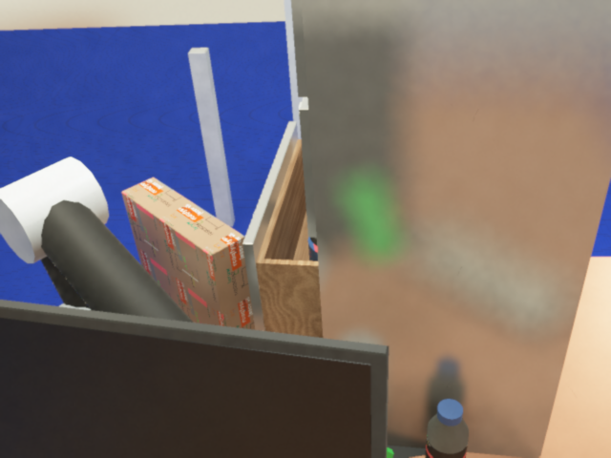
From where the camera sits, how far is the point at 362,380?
1.200 feet

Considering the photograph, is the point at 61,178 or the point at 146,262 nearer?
the point at 61,178

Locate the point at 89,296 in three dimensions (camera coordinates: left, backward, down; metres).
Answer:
(0.248, -0.732, 0.077)

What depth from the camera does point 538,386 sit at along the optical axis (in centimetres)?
76.9

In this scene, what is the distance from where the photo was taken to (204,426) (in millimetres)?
427

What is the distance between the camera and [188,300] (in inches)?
34.90

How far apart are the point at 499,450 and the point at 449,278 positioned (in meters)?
0.307

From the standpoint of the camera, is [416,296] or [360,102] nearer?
[360,102]

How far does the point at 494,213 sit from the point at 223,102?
11.670 ft

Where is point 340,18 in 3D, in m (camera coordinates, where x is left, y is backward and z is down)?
(-0.030, -0.546, -0.180)

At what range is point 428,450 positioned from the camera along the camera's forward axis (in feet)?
2.624

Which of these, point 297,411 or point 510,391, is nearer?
point 297,411

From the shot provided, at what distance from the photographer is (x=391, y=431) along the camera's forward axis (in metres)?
0.860

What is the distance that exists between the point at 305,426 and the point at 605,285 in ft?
2.901

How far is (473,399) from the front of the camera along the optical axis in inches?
31.46

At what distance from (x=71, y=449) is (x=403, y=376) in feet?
1.413

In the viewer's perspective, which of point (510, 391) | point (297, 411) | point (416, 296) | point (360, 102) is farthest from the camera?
point (510, 391)

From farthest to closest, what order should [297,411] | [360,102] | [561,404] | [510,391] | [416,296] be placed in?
[561,404] > [510,391] > [416,296] > [360,102] > [297,411]

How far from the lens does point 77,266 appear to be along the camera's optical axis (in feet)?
2.442

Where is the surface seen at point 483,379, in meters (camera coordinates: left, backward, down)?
(-0.217, -0.775, 0.183)

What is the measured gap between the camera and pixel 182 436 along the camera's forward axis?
440mm

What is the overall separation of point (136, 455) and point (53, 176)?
45.5cm

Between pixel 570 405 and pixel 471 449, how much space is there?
172 millimetres
